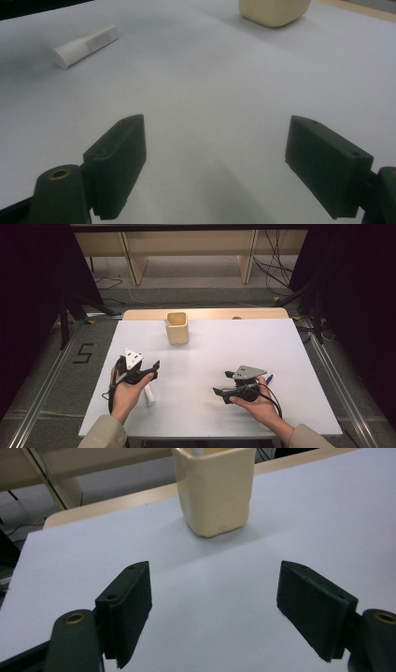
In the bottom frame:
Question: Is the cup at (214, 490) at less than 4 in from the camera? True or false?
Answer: false

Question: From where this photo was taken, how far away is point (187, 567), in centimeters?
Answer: Maybe 25.5 cm.

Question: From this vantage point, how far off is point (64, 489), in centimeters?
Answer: That's 149.7 cm.

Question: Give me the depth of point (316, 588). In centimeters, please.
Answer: Maybe 7.6 cm.

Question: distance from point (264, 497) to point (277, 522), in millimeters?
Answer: That's roughly 75 mm.

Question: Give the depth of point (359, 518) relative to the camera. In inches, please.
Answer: Somewhere near 11.6 in.

